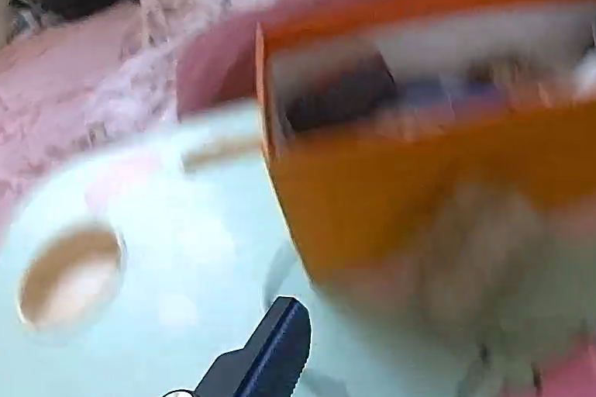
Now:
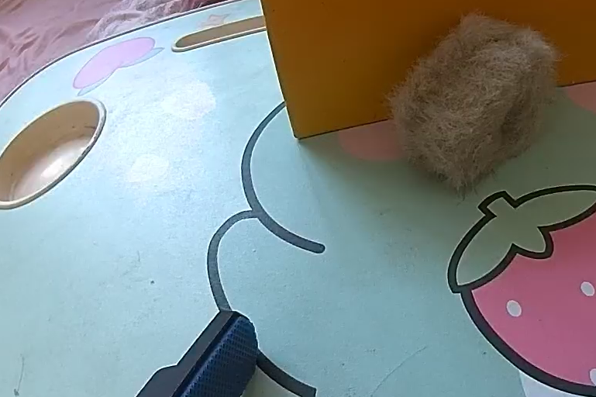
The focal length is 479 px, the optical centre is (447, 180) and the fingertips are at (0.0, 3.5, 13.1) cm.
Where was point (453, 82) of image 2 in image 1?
[454, 262]
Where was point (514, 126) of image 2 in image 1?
[506, 284]
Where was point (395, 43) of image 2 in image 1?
[398, 210]
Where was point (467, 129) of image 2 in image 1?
[468, 305]
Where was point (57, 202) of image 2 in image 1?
[96, 339]
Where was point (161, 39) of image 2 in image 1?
[166, 155]
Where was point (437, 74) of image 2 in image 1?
[439, 251]
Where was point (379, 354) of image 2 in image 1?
out of view
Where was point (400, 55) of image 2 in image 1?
[401, 212]
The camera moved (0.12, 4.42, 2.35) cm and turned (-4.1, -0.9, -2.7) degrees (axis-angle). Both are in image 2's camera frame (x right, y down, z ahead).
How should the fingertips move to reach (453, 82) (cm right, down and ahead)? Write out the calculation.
Same point in image 1: (454, 262)
Lens distortion: small
With the camera's turn undone = (454, 262) rotated by (4.1, 0.9, 2.7) degrees = (458, 228)
Shift in y = 228 − 82 = 146 px
Pixels from centre = 228 − 180 = 48 px
Depth = (focal length × move down − pixels from centre × move ahead) / shift = (479 × 4.42 − 48 × 2.35) / 146 = (2117.18 − 112.8) / 146 = 2004.38 / 146 = 13.7 cm
Right of the camera = (x − centre x) × depth / focal length = (453 − 447) × 13.7 / 479 = 0.2 cm
Down from the camera = (y − centre y) × depth / focal length = (82 − 180) × 13.7 / 479 = -2.8 cm
Offset = (right, down, depth) − fingertips = (0.2, -2.8, 13.7) − (0.0, 3.5, 13.1) = (0.2, -6.3, 0.6) cm
If I closed now, would that point be between the fingertips? no
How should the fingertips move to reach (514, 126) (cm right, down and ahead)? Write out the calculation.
Same point in image 1: (506, 284)
Lens distortion: small
With the camera's turn undone = (506, 284) rotated by (4.1, 0.9, 2.7) degrees = (509, 252)
Shift in y = 252 − 126 = 126 px
Pixels from centre = 252 − 180 = 72 px
Depth = (focal length × move down − pixels from centre × move ahead) / shift = (479 × 4.42 − 72 × 2.35) / 126 = (2117.18 − 169.2) / 126 = 1947.98 / 126 = 15.5 cm
Right of the camera = (x − centre x) × depth / focal length = (514 − 447) × 15.5 / 479 = 2.2 cm
Down from the camera = (y − centre y) × depth / focal length = (126 − 180) × 15.5 / 479 = -1.7 cm
Offset = (right, down, depth) − fingertips = (2.2, -1.7, 15.5) − (0.0, 3.5, 13.1) = (2.2, -5.2, 2.4) cm
If I closed now, would that point be between the fingertips? no
